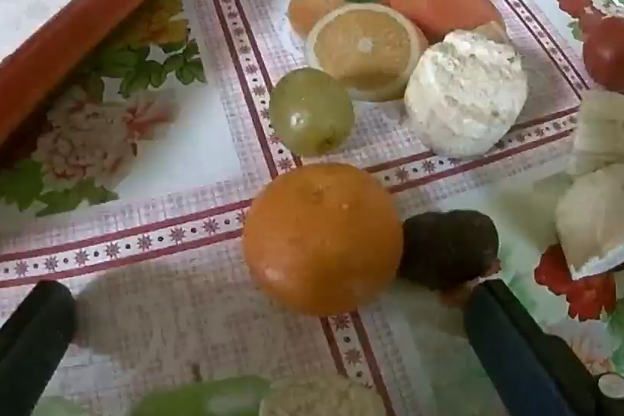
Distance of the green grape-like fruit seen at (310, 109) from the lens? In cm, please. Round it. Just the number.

12

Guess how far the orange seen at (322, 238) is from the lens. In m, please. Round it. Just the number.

0.09

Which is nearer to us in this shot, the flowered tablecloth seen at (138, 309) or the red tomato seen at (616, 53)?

flowered tablecloth

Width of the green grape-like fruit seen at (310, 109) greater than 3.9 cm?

nope

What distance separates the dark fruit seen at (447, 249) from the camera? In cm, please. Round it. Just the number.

10

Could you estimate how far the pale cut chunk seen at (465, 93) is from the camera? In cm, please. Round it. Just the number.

12

